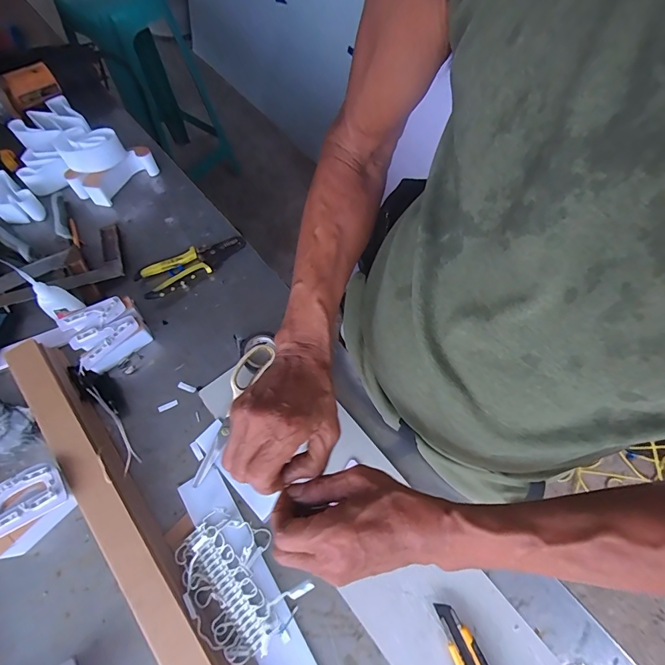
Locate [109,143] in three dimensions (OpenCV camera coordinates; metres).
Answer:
(-0.359, -0.304, 0.614)

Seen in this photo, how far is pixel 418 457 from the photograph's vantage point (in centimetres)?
49.6

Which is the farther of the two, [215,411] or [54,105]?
[54,105]

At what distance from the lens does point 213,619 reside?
40.1 centimetres

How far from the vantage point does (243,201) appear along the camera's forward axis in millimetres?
1693

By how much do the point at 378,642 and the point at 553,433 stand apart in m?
0.307

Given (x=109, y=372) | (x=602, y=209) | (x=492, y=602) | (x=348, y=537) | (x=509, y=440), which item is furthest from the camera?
(x=109, y=372)

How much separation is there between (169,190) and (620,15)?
691 mm

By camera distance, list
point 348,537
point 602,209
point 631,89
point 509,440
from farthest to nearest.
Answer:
point 509,440, point 348,537, point 602,209, point 631,89

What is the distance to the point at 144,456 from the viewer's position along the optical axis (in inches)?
18.96

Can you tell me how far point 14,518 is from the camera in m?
0.411

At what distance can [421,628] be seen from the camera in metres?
0.413

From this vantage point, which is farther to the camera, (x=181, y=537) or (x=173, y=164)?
(x=173, y=164)

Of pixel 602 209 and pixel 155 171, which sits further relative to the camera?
pixel 155 171

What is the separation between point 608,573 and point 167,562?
416 millimetres

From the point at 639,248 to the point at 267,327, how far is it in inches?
17.36

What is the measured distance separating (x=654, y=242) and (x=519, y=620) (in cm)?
43.0

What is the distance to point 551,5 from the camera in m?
0.173

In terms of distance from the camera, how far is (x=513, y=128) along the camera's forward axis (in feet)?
0.688

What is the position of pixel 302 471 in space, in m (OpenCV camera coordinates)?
(-0.025, 0.116, 0.318)

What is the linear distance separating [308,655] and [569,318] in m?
0.426

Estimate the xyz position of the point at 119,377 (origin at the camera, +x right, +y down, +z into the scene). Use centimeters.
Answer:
(-29.6, 6.2, 52.9)

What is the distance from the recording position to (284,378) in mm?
323
